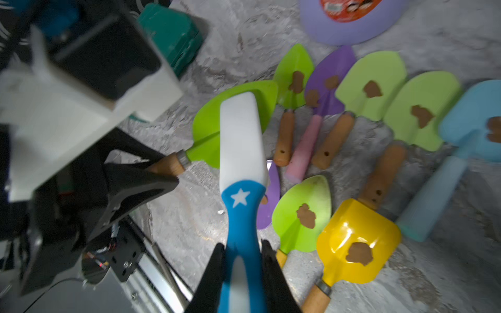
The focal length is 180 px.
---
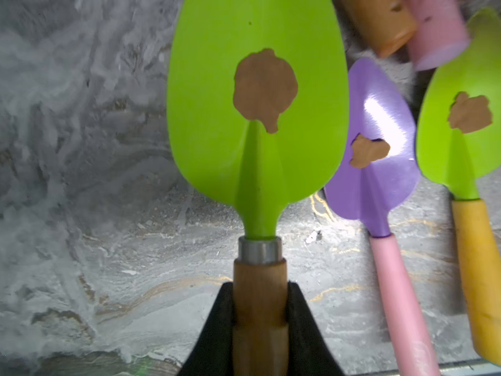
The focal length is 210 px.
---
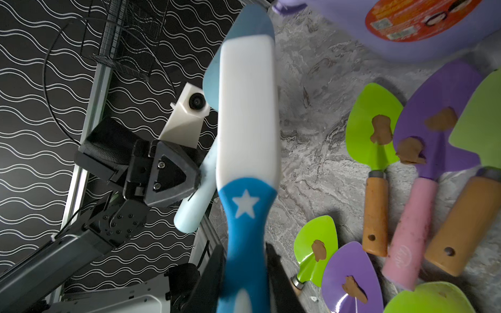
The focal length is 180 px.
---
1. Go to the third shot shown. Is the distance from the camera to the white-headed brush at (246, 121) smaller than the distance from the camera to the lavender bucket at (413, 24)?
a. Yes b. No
a
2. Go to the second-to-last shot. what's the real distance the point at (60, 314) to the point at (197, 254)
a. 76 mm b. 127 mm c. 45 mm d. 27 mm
b
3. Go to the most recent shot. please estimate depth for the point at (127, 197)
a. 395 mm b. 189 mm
b
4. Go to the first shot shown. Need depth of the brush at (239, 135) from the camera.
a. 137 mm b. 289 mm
a
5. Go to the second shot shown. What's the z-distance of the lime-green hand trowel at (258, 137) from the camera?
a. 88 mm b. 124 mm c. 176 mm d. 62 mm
a
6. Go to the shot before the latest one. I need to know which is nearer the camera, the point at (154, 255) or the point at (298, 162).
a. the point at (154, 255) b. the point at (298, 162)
b
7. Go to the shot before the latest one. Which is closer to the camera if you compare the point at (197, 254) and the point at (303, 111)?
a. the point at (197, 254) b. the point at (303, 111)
b
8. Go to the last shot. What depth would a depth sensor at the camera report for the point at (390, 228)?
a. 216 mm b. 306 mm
a
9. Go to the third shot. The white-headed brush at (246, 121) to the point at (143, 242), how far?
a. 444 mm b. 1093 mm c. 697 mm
c
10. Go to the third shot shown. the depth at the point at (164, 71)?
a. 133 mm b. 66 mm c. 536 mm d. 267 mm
c
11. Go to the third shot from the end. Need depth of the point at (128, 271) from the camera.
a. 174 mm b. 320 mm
b
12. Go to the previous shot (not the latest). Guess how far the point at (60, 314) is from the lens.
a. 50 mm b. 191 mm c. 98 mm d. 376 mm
b
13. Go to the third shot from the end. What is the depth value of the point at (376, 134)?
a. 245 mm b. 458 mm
a
